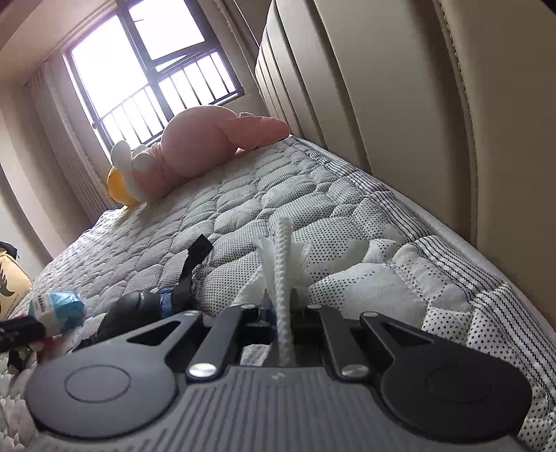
Query: How do pixel (x=189, y=212) and pixel (x=235, y=210) compare, which is closer to the camera?
Result: pixel (x=235, y=210)
Query: I want the one farther from the camera, pixel (x=73, y=199) or pixel (x=182, y=276).
Result: pixel (x=73, y=199)
Query: Depth check: is pixel (x=201, y=279) in front of pixel (x=358, y=228) from the camera's point of view?
Result: no
Query: Depth reading at pixel (x=462, y=241), in centimeters? Number only.
Result: 14
Query: I want to know how far pixel (x=73, y=199) is from pixel (x=462, y=241). [centimeters] Number only.
Result: 275
